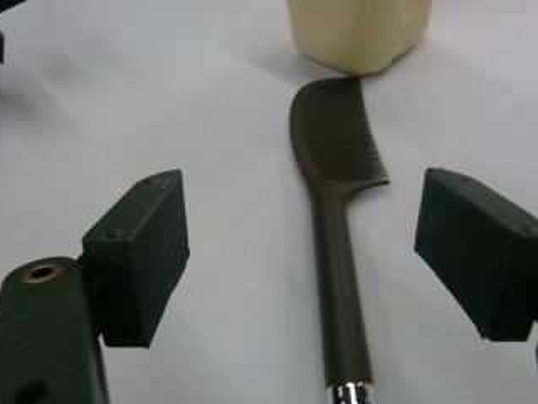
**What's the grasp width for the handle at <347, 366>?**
Looks like 17 mm.

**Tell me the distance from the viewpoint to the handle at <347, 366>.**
Somewhere near 140 mm.

